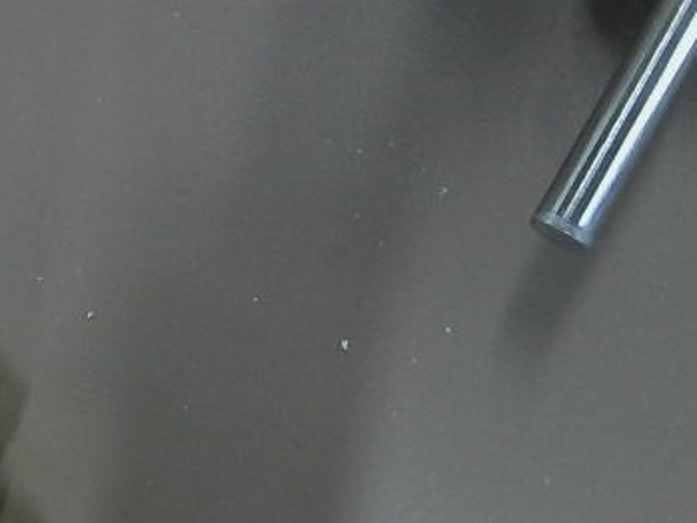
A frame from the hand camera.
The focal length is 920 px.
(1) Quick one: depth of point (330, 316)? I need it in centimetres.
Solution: 34.1 centimetres
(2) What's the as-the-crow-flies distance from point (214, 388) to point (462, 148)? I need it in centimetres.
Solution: 12.6 centimetres
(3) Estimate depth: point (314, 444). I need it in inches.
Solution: 13.4 inches
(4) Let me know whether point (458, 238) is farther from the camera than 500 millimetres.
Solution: no
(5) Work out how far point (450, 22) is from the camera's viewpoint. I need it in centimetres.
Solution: 34.1 centimetres
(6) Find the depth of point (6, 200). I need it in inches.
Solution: 13.8 inches
